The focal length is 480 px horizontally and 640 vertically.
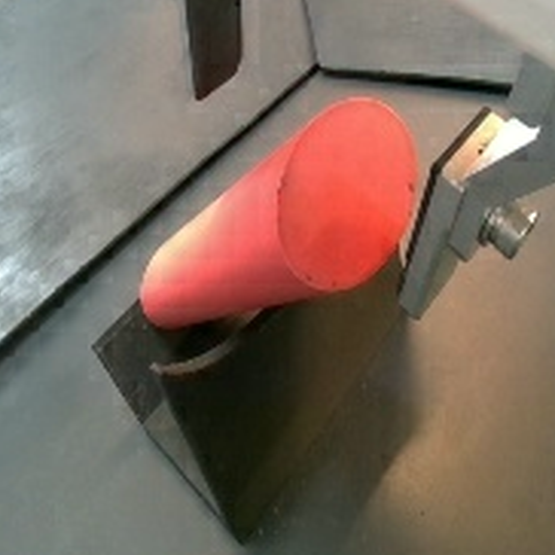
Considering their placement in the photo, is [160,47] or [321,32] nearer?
[160,47]

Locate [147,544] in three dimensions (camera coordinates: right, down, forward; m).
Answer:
(-0.056, 0.086, 0.207)

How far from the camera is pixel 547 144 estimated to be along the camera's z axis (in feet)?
0.30

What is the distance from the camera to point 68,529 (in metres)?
0.23

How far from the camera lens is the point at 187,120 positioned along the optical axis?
418 millimetres

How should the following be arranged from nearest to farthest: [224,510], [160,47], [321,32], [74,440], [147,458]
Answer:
[224,510] < [147,458] < [74,440] < [160,47] < [321,32]

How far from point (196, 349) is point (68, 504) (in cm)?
8.4

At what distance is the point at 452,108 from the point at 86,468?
0.988 feet

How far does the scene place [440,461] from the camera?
0.618 feet

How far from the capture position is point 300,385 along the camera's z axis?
7.76 inches

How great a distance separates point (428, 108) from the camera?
1.187ft

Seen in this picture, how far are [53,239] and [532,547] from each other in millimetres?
335

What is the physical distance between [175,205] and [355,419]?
23.4 cm

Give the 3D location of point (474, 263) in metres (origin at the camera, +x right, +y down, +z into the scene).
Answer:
(0.102, -0.005, 0.248)

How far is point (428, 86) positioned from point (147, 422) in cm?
29.0

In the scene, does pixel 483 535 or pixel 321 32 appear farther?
pixel 321 32

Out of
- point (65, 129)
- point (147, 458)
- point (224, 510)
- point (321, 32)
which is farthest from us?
point (321, 32)

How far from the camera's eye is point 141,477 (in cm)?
23.1

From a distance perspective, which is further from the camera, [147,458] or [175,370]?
[147,458]

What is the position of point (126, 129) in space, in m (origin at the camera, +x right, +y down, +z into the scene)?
(-0.127, -0.094, 0.399)

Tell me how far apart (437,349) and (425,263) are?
0.351 ft

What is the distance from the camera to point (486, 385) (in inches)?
7.96

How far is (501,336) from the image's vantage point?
215mm
